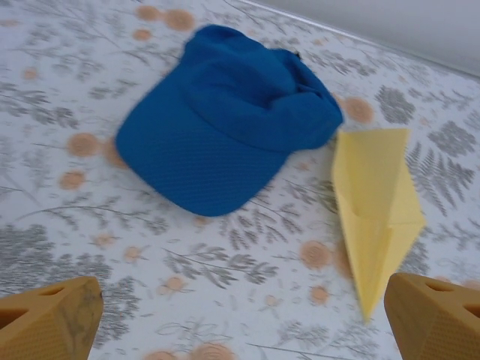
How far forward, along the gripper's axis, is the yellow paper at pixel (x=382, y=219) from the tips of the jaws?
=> around 17.7 centimeters
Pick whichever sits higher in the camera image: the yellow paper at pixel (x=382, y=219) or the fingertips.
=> the yellow paper at pixel (x=382, y=219)
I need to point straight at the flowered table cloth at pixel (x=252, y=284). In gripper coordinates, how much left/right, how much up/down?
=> right by 1.1 centimeters, down by 13.6 centimeters
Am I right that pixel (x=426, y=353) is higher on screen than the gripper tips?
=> no
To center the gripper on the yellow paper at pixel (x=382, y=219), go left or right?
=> right
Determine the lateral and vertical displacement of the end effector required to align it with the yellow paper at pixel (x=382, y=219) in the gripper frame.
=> right by 14.0 centimeters, down by 8.8 centimeters
